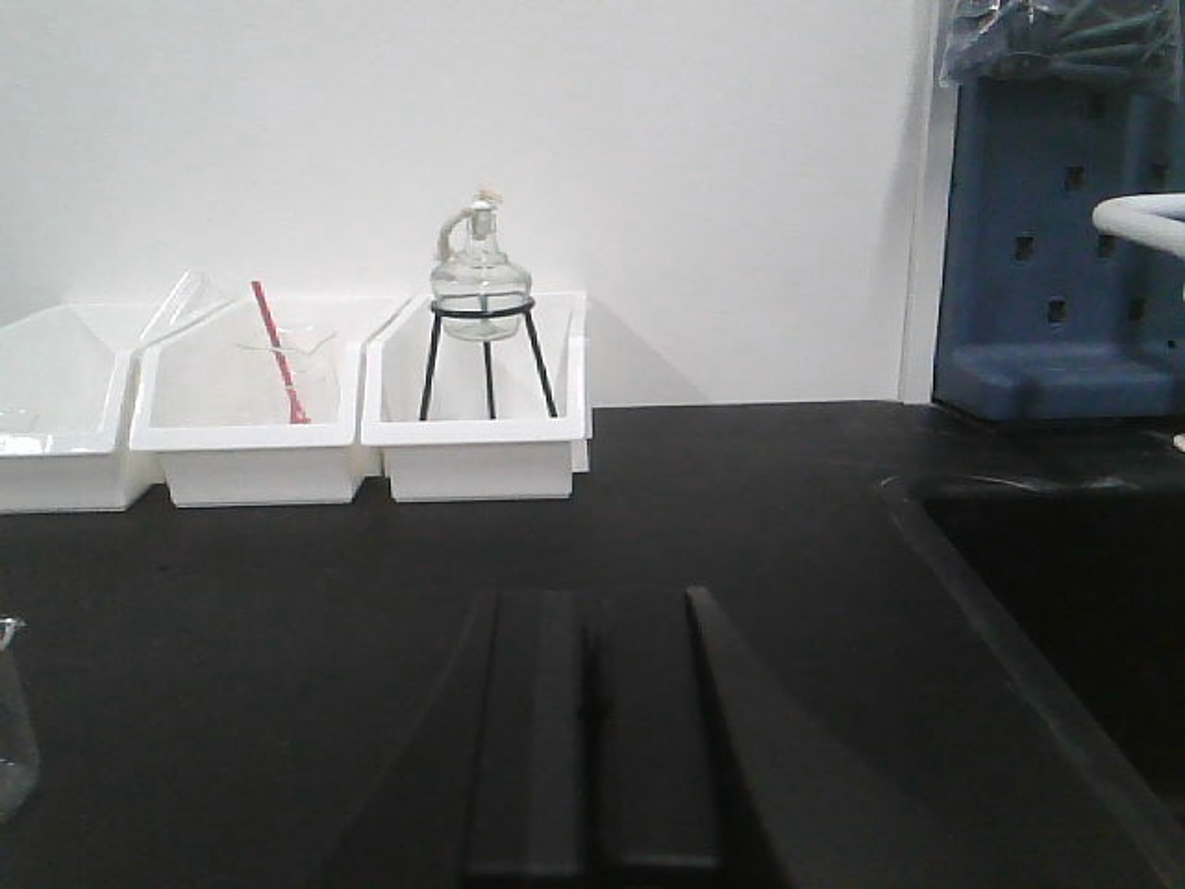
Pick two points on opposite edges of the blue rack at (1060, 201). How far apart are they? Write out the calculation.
Physical size ~ 26.7 cm
Endpoints: (1060, 84), (1060, 417)
Size in the image = 417 - 84 = 333 px
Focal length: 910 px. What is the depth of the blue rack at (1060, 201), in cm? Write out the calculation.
Distance = focal length * physical size / size in the image = 910 * 26.7 / 333 = 73.0 cm
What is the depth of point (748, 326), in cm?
83.1
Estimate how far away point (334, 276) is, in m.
0.82
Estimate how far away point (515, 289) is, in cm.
67.0
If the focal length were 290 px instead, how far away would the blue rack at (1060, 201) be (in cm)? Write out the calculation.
Distance = focal length * physical size / size in the image = 290 * 26.7 / 333 = 23.3 cm
